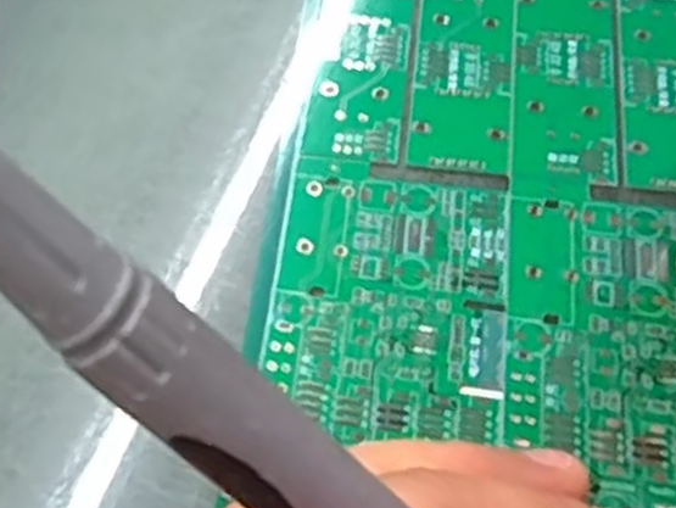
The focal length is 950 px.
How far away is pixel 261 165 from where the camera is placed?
208 millimetres

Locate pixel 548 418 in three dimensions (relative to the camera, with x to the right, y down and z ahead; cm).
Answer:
(3.9, 3.0, 18.3)

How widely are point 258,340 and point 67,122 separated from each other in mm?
69

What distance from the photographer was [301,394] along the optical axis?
0.606 ft

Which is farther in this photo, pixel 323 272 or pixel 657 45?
pixel 657 45

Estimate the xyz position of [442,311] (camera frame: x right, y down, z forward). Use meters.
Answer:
(0.020, 0.011, 0.192)

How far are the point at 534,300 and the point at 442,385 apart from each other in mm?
26

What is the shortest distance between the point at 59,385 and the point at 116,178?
4.6 centimetres

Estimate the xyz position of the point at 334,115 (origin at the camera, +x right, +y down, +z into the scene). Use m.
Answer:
(-0.001, -0.032, 0.213)

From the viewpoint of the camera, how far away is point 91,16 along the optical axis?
0.744 feet

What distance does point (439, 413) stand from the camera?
7.22 inches

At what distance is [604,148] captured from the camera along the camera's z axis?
20.8 cm

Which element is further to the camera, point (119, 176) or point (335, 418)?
point (119, 176)

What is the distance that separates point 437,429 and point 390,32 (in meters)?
0.094

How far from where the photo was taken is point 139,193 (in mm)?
205

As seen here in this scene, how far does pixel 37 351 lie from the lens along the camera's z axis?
0.190 meters

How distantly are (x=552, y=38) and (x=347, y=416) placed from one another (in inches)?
3.99

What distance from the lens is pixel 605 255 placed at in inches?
7.77

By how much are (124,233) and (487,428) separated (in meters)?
0.083

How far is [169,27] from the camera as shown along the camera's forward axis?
0.736 feet
